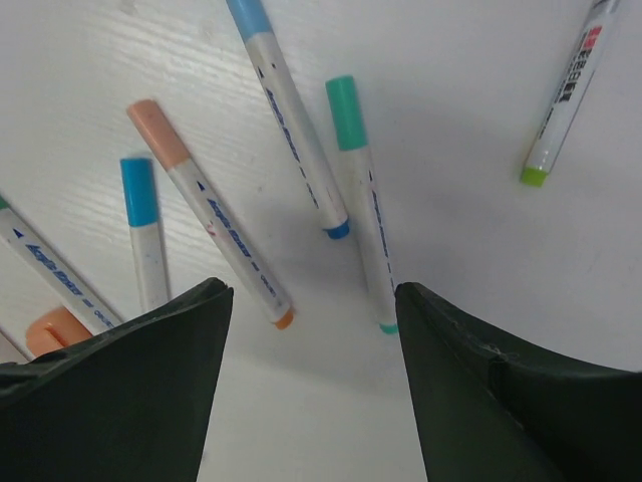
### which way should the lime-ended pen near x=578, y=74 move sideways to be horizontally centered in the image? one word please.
Left.

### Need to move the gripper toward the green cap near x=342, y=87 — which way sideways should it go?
Right.

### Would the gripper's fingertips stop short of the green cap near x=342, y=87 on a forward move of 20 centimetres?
No.

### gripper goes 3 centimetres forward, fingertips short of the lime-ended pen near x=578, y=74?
Yes.

